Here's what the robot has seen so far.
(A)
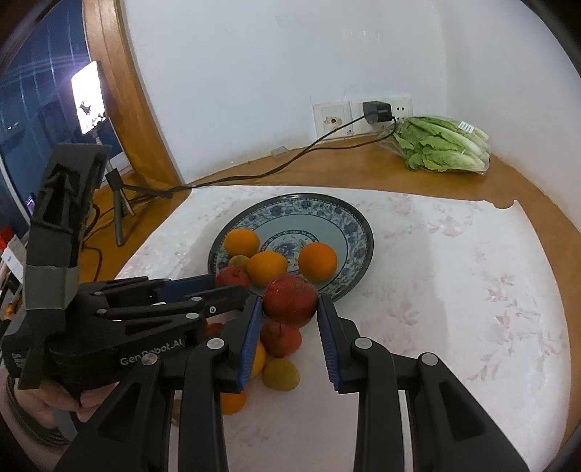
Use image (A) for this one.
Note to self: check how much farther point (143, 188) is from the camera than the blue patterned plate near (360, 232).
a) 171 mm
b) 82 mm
a
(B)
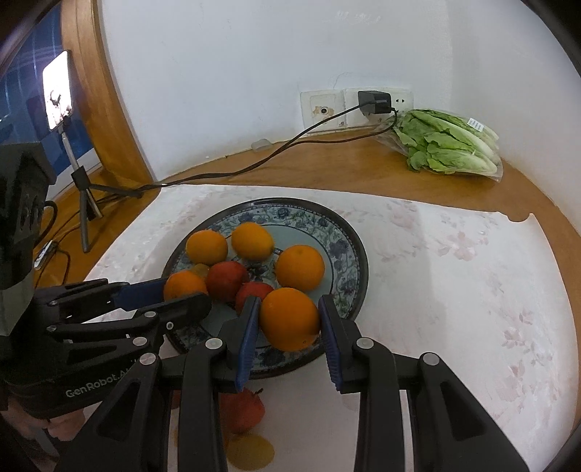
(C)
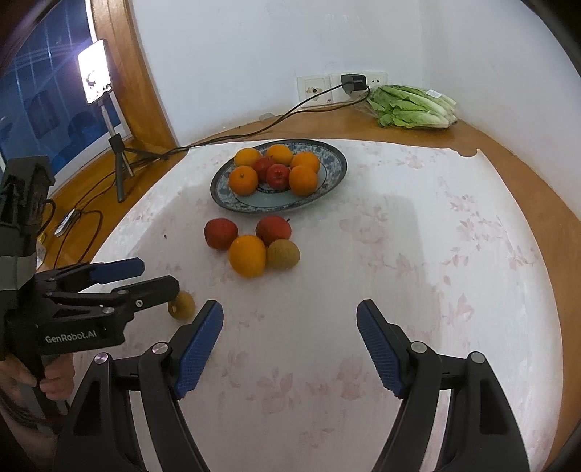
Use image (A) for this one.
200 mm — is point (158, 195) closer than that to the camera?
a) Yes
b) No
b
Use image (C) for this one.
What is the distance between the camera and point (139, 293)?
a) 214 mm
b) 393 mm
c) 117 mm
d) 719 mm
c
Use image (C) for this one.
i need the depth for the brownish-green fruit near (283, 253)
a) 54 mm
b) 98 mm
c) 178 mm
c
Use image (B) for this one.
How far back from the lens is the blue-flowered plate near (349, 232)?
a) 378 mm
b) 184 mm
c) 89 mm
b
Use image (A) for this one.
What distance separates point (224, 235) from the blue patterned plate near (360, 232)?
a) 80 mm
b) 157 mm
b
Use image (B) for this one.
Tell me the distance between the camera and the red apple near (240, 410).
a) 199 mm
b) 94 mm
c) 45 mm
b
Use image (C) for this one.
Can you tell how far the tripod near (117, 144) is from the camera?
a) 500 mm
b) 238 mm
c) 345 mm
c
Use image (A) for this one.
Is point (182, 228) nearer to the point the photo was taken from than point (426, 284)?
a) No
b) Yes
a
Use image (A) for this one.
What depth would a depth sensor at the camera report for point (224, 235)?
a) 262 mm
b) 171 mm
a
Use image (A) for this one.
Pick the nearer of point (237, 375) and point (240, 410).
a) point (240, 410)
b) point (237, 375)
b
